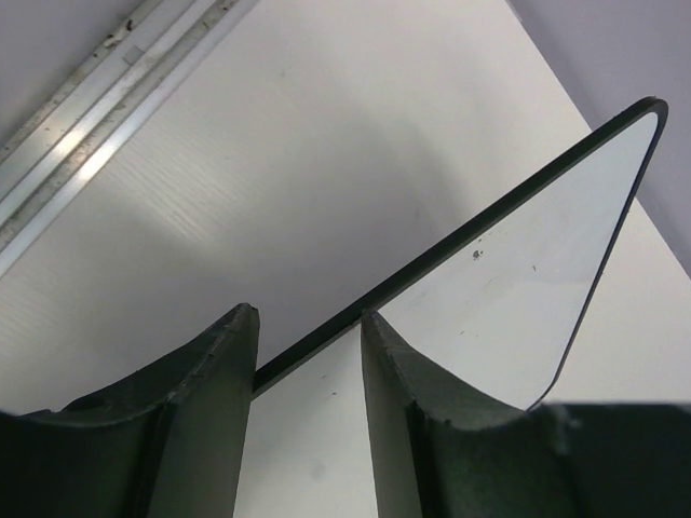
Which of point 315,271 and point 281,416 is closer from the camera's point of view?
point 281,416

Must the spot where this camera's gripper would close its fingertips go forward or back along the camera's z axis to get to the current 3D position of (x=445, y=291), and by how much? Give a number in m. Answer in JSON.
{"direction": "forward", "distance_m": 0.041}

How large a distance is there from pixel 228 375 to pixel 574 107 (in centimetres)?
45.1

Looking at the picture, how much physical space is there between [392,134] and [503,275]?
189 mm

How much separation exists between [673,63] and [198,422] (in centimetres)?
43.8

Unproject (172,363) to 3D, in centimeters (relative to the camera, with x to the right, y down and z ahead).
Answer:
(-3.6, 2.2, 9.5)

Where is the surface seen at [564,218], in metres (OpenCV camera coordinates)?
(0.097, -0.018, 0.211)

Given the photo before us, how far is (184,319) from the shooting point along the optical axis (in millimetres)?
311

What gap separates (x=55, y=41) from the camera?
0.273 meters

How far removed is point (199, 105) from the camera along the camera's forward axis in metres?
0.304

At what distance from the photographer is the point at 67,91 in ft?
0.922

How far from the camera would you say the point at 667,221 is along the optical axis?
0.514 meters

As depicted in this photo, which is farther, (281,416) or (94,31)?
(94,31)

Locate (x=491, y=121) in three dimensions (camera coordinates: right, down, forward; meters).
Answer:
(0.125, -0.118, 0.406)

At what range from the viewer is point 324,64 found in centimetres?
33.8

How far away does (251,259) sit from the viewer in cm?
32.8

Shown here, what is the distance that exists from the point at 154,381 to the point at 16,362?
25.2cm

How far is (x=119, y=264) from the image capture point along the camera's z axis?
29.1 cm

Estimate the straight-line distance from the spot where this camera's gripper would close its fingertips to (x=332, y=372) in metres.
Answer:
0.040

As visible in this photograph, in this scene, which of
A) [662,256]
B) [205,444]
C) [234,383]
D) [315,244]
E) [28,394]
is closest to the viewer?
[205,444]

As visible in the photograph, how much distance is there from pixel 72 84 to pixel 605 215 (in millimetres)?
313

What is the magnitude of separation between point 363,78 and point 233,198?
5.27 inches

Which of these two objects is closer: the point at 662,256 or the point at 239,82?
the point at 239,82

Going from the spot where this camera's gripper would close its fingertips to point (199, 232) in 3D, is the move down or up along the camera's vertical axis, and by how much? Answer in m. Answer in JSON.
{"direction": "up", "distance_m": 0.037}

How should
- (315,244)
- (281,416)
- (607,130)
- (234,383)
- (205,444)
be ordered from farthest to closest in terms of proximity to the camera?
(315,244), (607,130), (281,416), (234,383), (205,444)

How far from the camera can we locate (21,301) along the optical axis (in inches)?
10.63

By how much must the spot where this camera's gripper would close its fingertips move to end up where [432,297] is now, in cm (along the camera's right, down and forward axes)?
(4.6, -0.4, 3.7)
